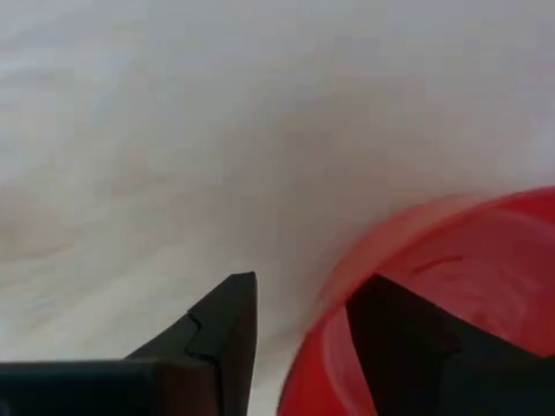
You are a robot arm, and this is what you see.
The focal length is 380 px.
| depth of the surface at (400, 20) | 10.1 cm |
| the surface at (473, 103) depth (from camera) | 10.6 cm |
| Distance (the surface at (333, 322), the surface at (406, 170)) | 5.2 cm |
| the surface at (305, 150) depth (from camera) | 11.0 cm |
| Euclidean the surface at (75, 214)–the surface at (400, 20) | 11.0 cm |
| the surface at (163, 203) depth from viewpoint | 11.4 cm |
